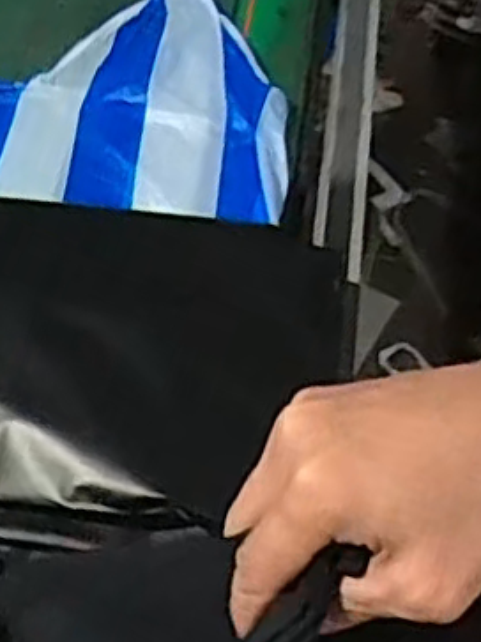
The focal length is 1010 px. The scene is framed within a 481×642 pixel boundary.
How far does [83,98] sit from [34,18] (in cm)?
13.8

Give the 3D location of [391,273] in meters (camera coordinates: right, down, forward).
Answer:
(0.273, -0.088, 1.870)

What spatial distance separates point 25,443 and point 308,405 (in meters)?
0.258

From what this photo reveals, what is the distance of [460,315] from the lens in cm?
184.1

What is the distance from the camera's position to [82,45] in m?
0.878

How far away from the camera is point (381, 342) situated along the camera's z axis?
181.7 centimetres

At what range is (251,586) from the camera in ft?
1.171

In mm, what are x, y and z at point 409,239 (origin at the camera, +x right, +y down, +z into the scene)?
(310, -151, 1900)

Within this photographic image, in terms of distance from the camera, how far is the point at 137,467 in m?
0.561

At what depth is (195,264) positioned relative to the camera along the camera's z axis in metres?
0.670

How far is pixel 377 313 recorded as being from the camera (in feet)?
5.977

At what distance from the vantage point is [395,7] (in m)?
2.217

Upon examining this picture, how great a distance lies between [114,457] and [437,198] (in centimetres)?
147.9

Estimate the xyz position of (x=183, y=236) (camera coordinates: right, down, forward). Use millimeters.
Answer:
(-40, -58, 689)

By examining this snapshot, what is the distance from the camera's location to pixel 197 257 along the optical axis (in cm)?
67.7
